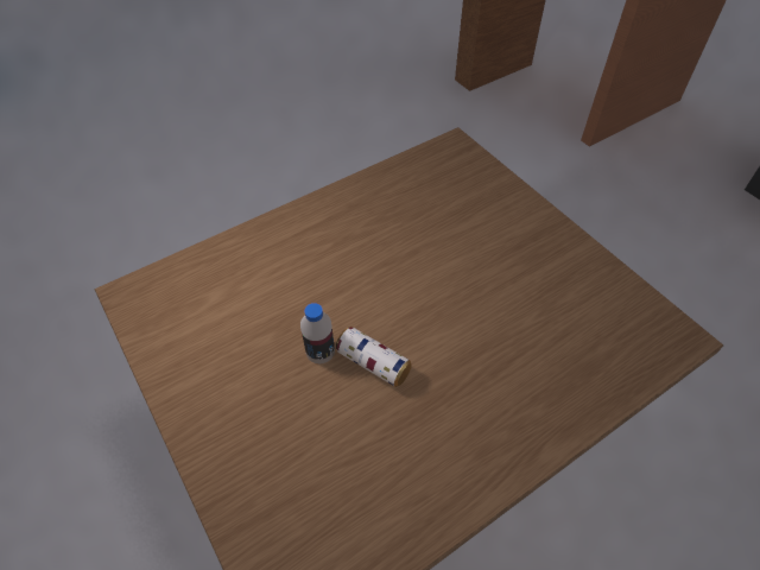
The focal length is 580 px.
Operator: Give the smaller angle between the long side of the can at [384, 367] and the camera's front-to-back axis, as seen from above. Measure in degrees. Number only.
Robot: 55
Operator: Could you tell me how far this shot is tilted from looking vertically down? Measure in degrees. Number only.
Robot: 38
